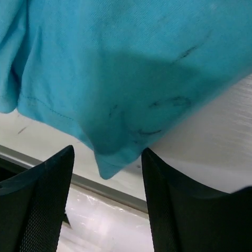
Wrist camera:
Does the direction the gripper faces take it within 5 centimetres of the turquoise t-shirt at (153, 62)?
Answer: No
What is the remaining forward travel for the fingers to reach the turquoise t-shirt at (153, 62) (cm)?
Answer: Approximately 0.5 centimetres.
